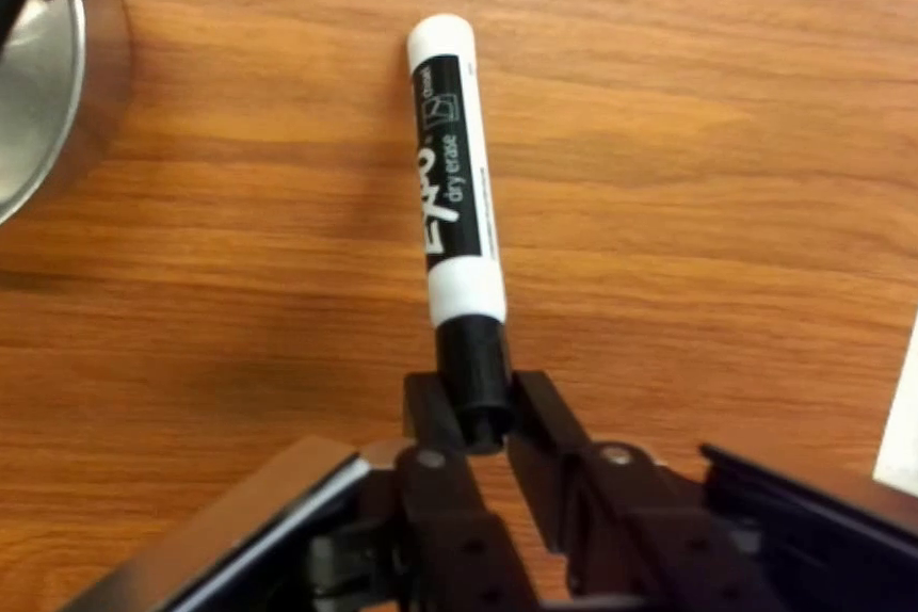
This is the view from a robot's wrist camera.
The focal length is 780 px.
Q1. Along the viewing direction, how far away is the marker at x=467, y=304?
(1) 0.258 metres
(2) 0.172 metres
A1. (2)

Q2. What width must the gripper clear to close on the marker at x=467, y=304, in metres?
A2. 0.016 metres

